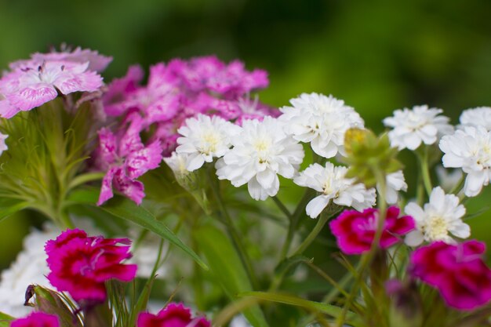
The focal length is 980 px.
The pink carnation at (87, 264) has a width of 2 cm.
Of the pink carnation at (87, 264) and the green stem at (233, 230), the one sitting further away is the green stem.
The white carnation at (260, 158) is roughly 2 cm across.
